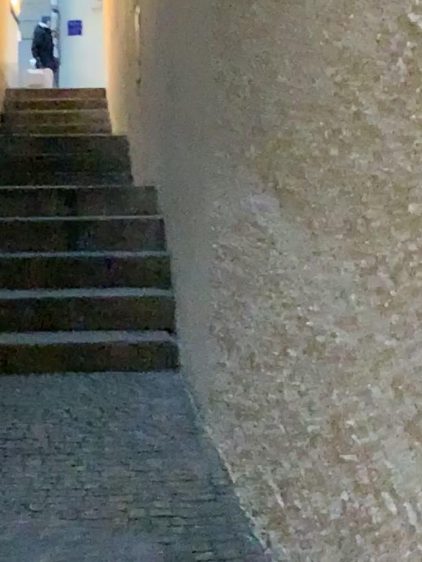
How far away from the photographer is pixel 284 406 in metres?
2.32

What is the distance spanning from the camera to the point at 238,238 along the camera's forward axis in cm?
285

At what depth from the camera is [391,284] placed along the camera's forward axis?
5.04 ft

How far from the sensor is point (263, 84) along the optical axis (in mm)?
2461

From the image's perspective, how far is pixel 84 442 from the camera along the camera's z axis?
366 cm

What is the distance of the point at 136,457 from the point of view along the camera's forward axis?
3.48 metres

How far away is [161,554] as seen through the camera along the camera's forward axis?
8.61 feet

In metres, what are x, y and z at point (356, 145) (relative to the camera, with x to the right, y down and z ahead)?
(0.23, -0.21, 1.72)

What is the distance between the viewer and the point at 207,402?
12.4 feet

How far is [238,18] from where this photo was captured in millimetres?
2801
